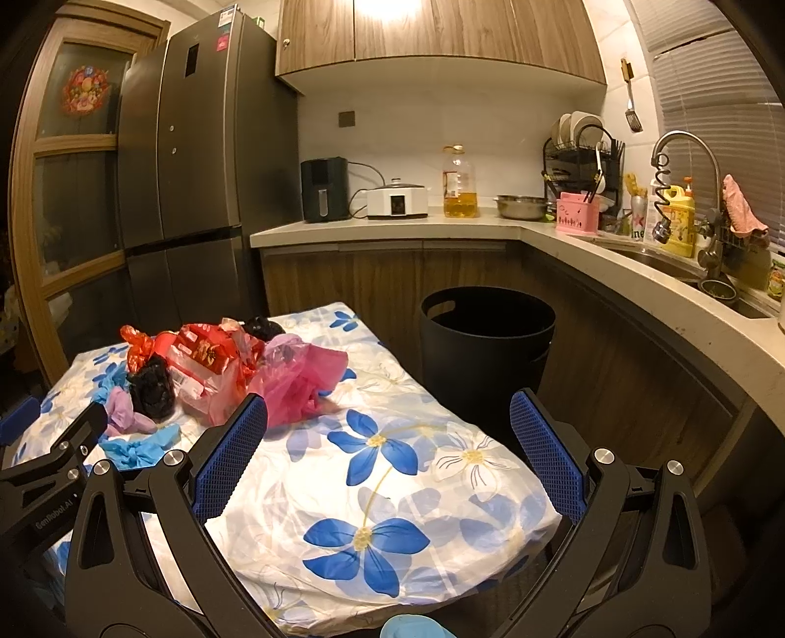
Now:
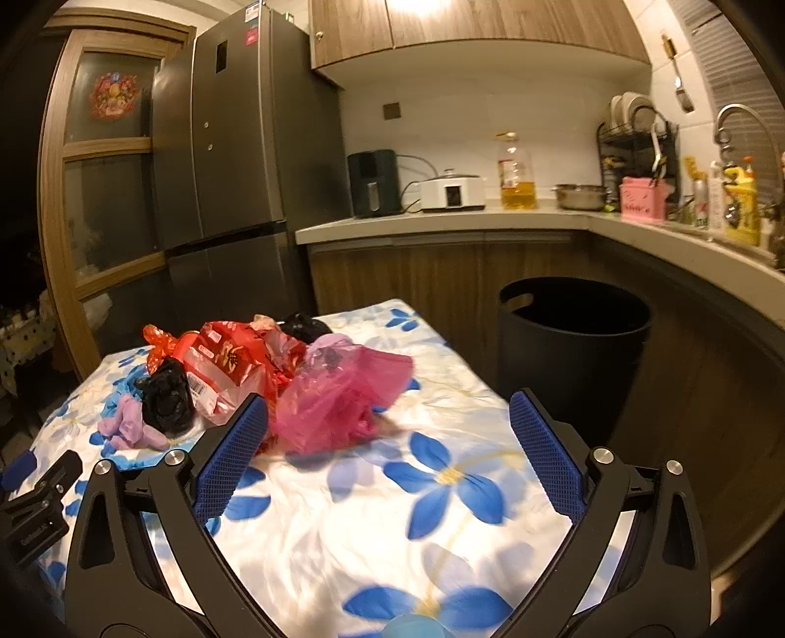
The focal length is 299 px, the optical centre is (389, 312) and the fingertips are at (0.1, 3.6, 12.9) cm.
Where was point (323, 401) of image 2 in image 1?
[282, 385]
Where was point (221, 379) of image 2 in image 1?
[200, 370]
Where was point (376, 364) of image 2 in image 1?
[320, 358]
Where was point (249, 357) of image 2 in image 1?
[225, 352]
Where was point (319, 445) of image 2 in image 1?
[279, 419]
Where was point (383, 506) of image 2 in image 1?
[328, 462]
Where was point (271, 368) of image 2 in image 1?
[240, 362]
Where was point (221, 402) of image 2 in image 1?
[207, 387]
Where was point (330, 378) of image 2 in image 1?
[287, 367]
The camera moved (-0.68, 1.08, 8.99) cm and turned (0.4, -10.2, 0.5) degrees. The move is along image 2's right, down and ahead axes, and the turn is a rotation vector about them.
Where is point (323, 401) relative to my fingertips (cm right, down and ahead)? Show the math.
Match in image 1: (282, 385)
Lens distortion: too large to triangulate
Depth by eye ≈ 22.5 cm
Right of the camera ≈ -5.2 cm
Down from the camera ≈ 7.0 cm
Offset = (right, down, depth) − fingertips = (-5.2, 7.0, 22.5) − (0.1, 3.6, 12.9) = (-5.3, 3.4, 9.6) cm
Between the fingers? no
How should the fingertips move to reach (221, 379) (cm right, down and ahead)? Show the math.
Match in image 1: (200, 370)
Lens distortion: too large to triangulate
Depth by eye ≈ 26.4 cm
Right of the camera ≈ -17.1 cm
Down from the camera ≈ 6.8 cm
Offset = (right, down, depth) − fingertips = (-17.1, 6.8, 26.4) − (0.1, 3.6, 12.9) = (-17.2, 3.2, 13.5) cm
Between the fingers? no
